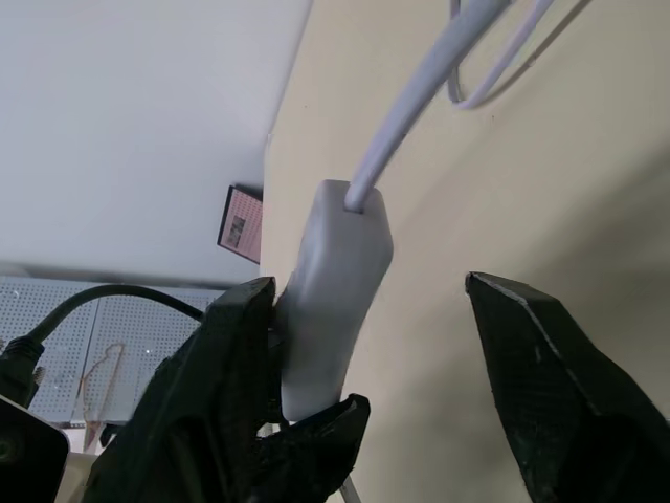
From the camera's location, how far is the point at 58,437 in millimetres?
136

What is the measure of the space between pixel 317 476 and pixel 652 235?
110 millimetres

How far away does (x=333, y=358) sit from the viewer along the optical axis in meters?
0.090

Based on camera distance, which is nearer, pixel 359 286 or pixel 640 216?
pixel 359 286

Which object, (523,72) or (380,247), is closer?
(380,247)

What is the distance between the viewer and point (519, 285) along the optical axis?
0.086 m

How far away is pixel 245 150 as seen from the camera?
0.749 metres

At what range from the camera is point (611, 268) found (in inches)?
4.73

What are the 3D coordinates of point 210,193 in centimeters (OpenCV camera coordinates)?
(-23.8, -11.6, 83.0)

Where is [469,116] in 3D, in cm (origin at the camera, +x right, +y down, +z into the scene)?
(6.6, -6.3, 19.4)

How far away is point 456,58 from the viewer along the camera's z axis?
0.063 meters

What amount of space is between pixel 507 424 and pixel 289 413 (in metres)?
0.047

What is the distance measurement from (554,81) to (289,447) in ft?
0.498

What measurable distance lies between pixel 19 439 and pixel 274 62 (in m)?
0.574

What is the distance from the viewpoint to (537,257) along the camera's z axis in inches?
5.71

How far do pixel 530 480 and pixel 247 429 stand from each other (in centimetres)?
5.2

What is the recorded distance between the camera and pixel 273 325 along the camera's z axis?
95 millimetres

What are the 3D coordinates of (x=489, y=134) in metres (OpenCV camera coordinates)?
(0.070, -0.051, 0.179)

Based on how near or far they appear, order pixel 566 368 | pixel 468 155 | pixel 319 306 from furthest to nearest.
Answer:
pixel 468 155 → pixel 319 306 → pixel 566 368

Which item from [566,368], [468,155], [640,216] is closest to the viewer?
[566,368]

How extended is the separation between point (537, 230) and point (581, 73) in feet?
0.180

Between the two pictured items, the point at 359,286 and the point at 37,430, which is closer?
the point at 359,286

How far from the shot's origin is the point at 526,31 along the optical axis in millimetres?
164
